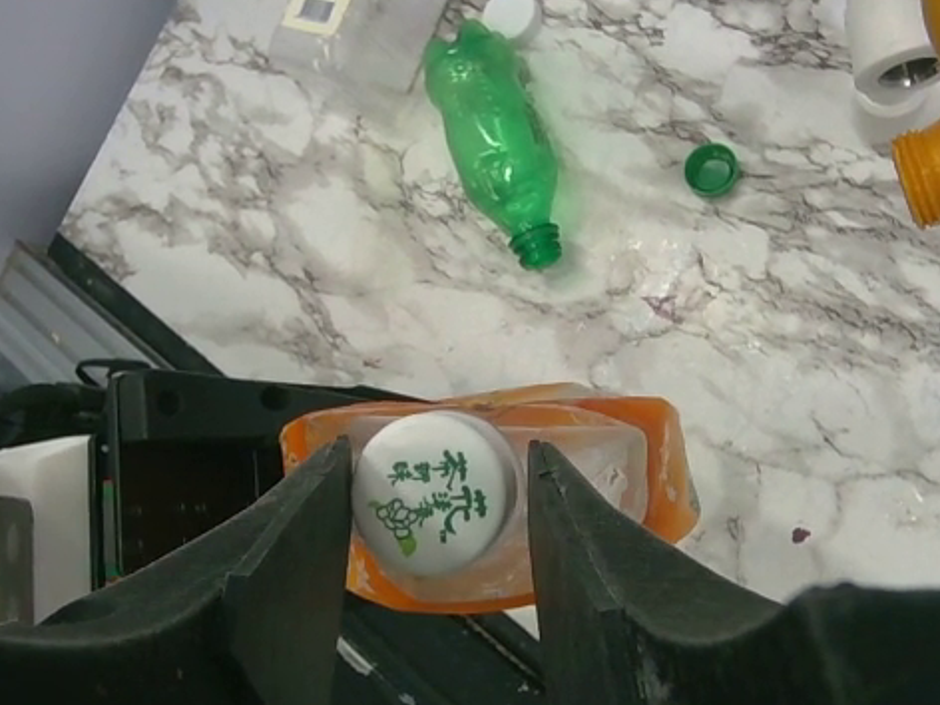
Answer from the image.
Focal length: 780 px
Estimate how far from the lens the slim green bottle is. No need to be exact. 18 inches.
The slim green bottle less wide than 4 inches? Yes.
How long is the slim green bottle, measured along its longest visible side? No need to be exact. 6 inches.
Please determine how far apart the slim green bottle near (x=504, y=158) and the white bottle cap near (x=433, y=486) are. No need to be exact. 14 inches.
